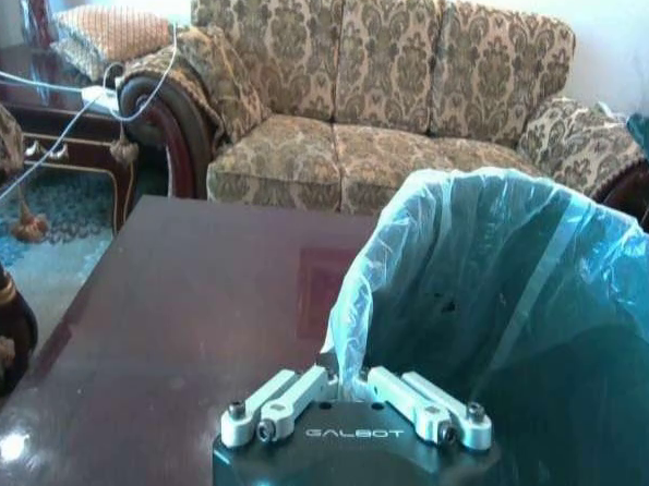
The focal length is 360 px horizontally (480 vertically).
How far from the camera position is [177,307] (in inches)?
27.83

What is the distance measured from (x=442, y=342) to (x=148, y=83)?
52.84 inches

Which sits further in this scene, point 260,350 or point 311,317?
point 311,317

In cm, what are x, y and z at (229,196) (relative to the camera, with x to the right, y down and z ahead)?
(-37.3, -13.8, 138.9)

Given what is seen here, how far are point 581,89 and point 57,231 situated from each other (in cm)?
308.2

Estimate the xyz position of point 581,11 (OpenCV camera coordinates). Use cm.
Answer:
(154.9, -104.6, 210.8)

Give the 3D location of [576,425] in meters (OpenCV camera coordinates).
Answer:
(0.176, 0.096, 0.244)

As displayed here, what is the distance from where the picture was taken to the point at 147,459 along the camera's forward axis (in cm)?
49.1

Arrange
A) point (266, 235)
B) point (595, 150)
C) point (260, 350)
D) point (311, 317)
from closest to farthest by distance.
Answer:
point (260, 350) → point (311, 317) → point (266, 235) → point (595, 150)

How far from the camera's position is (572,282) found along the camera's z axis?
230mm

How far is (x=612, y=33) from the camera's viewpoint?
2.166m

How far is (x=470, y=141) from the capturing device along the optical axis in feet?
6.367

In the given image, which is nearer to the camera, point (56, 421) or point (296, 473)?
point (296, 473)

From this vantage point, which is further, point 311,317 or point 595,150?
point 595,150

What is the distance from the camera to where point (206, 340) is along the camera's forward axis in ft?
2.150

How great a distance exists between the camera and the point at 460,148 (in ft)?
6.063

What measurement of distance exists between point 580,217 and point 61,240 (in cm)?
197.6

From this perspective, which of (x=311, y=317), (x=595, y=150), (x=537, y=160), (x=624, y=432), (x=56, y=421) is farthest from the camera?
(x=537, y=160)

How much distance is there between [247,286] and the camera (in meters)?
0.781

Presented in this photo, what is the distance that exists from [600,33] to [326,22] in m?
1.735

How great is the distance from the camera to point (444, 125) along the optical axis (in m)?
1.947

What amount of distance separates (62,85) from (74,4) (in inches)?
26.62

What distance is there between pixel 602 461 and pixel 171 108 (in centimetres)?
139.7
